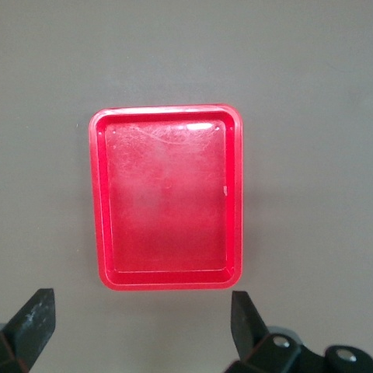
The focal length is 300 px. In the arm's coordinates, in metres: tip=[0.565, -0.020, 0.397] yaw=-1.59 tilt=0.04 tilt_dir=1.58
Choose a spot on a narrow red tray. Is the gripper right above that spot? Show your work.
Narrow red tray: at (168, 113)
Going straight down, the gripper lands at: (166, 194)
Offset right in the picture ≈ 0.005 m
Offset up in the picture ≈ 0.146 m
Picture right, in the arm's axes = (cos(yaw), sin(yaw)) = (cos(-1.59), sin(-1.59)) = (-0.019, -1.000)
Picture up, in the arm's axes = (-sin(yaw), cos(yaw)) = (1.000, -0.019)
Move = offset right × picture right + offset up × picture up = 0.005 × (-0.019, -1.000) + 0.146 × (1.000, -0.019) = (0.146, -0.008) m
Goal = tip + move = (0.565, -0.020) + (0.146, -0.008) = (0.711, -0.028) m
Distance to move = √(0.146² + (-0.008)²) = 0.146 m
Lined up (within 0.02 m)? 0.146 ≥ 0.02, so no
